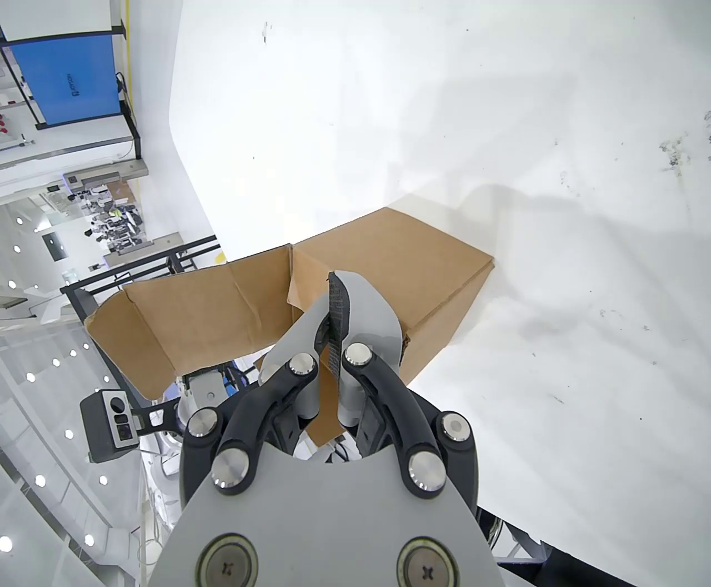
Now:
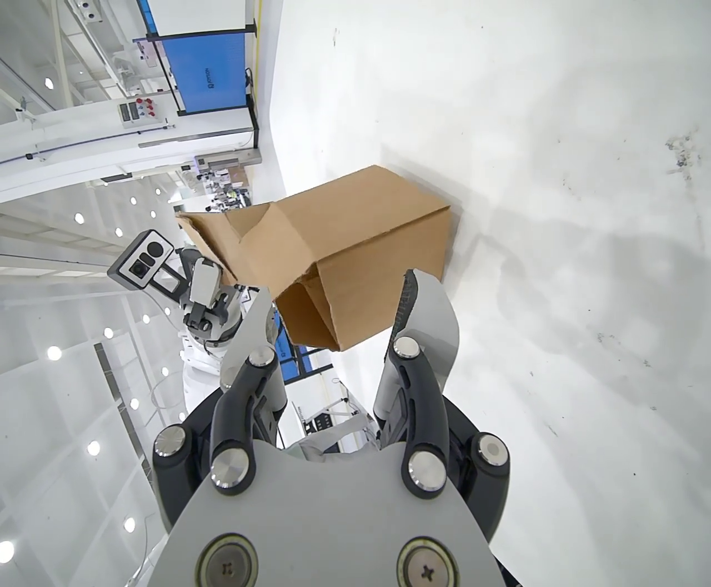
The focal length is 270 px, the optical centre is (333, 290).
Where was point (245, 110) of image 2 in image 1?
[120, 118]
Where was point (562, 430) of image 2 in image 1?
[568, 398]
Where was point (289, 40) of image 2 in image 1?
[196, 36]
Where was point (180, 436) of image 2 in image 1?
on the gripper
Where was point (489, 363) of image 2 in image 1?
[486, 352]
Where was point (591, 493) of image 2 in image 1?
[601, 444]
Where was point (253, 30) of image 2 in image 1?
[121, 31]
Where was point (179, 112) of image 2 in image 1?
[38, 125]
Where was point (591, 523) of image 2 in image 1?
[602, 469]
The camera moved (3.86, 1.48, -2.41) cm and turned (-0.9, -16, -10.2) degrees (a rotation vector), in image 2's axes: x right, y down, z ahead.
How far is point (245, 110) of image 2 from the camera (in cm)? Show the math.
Same point in image 1: (120, 118)
Lens distortion: too large to triangulate
Estimated depth ≈ 351.7 cm
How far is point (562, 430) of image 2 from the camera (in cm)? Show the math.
Same point in image 1: (568, 398)
Lens distortion: too large to triangulate
Estimated depth ≈ 12.4 cm
